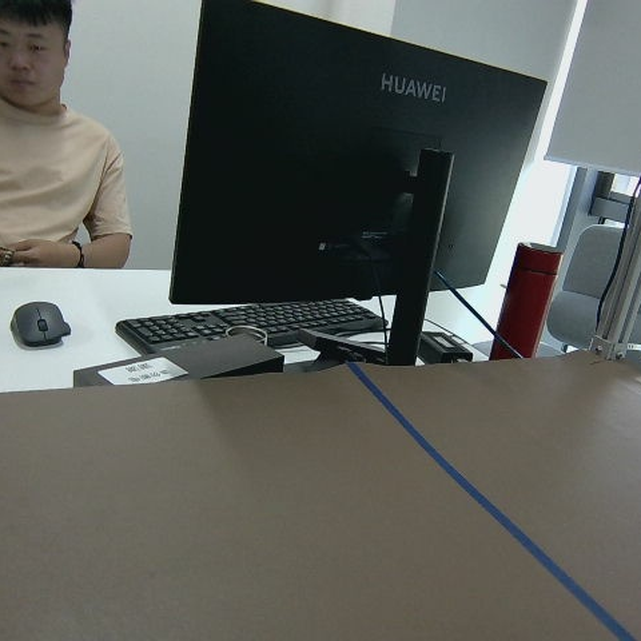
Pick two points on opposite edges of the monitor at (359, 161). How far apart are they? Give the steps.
Actual size: about 31.4 cm
Edge pixels: (345, 297), (374, 33)
Size in the image = sqrt((374 - 345)^2 + (297 - 33)^2) = 266 px
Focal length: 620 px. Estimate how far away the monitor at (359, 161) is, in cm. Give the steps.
Depth = focal length * actual size / size in the image = 620 * 31.4 / 266 = 73.2 cm
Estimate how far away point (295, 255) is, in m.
0.730
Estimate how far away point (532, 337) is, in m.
0.871
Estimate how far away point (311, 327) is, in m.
1.007
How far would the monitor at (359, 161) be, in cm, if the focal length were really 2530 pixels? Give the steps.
Depth = focal length * actual size / size in the image = 2530 * 31.4 / 266 = 298.7 cm
